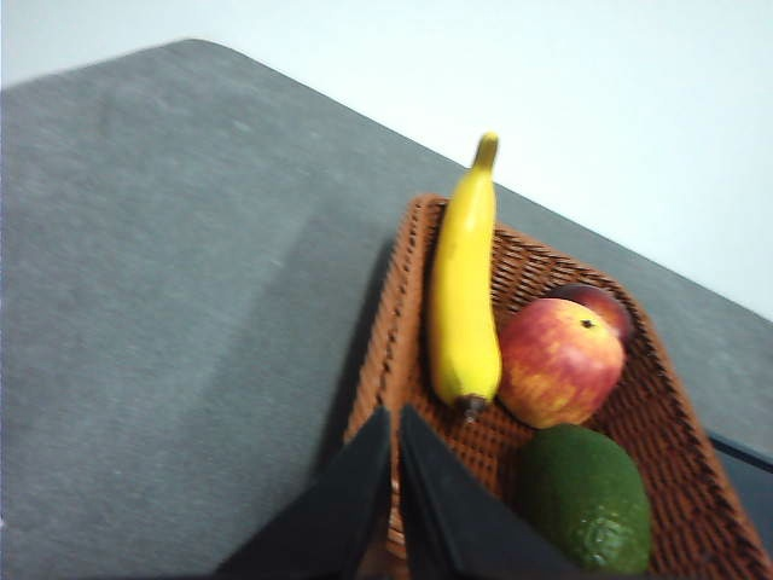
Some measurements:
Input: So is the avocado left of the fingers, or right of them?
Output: right
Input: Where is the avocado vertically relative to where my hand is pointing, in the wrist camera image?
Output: down 9.0cm
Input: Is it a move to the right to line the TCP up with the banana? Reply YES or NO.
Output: YES
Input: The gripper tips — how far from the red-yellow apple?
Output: around 19.4cm
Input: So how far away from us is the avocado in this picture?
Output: around 22.9cm
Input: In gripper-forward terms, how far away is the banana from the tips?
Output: around 20.5cm
